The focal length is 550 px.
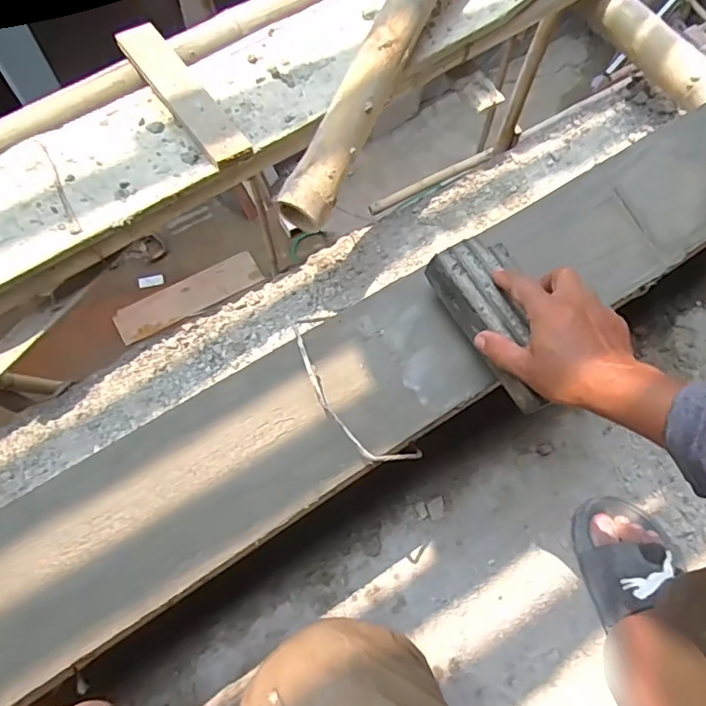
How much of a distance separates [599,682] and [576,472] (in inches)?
9.81

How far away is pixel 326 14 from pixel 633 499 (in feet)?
2.629

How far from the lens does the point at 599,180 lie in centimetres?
62.6

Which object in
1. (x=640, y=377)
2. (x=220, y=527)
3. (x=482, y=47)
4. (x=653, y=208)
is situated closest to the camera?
(x=640, y=377)

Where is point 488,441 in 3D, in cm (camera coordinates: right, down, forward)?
(18.1, 11.8, 73.0)

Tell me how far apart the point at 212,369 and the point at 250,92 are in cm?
37.5

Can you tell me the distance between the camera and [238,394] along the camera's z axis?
1.718 ft

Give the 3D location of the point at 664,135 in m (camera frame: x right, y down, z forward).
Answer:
(0.363, -0.253, 0.637)

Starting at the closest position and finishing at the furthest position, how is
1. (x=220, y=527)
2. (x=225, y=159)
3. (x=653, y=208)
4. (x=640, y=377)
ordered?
(x=640, y=377) → (x=220, y=527) → (x=653, y=208) → (x=225, y=159)

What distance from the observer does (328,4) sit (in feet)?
2.637

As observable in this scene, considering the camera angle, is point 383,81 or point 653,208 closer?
point 653,208

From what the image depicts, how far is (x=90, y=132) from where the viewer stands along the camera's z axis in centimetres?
70.1

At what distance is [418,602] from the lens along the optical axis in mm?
669

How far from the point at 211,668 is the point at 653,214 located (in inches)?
28.04

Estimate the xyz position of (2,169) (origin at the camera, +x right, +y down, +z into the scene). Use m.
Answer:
(-0.429, -0.225, 0.683)

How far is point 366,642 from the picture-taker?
46.3 cm

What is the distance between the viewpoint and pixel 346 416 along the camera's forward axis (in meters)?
0.511

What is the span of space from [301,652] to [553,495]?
16.73 inches

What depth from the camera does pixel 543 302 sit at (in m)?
0.460

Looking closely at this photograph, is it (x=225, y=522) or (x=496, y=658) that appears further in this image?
(x=496, y=658)

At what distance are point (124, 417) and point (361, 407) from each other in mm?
385

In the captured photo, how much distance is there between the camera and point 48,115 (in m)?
0.717
